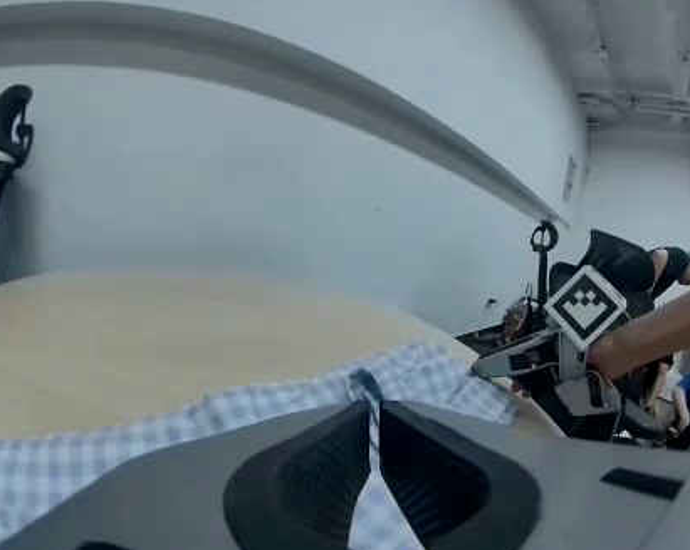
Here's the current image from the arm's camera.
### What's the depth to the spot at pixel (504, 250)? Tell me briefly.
2.05 m from the camera.

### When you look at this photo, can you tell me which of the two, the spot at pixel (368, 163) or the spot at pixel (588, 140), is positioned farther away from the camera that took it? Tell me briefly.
I'd go with the spot at pixel (588, 140).

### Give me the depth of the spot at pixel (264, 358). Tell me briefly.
It's about 0.32 m away.

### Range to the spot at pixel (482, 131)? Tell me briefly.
Roughly 1.27 m.

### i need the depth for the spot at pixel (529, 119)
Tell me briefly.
Somewhere near 1.52 m.

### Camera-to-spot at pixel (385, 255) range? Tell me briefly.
About 1.35 m.

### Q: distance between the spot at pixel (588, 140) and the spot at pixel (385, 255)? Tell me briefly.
I get 3.99 m.

